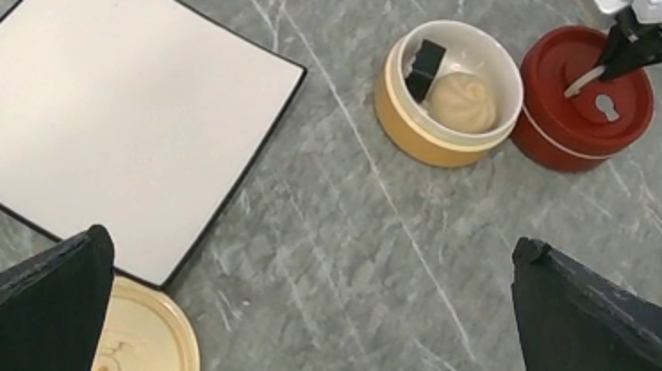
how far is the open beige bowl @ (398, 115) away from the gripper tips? approximately 15.8 in
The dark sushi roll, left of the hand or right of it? right
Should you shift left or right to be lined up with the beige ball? right
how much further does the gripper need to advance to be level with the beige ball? approximately 12.4 in
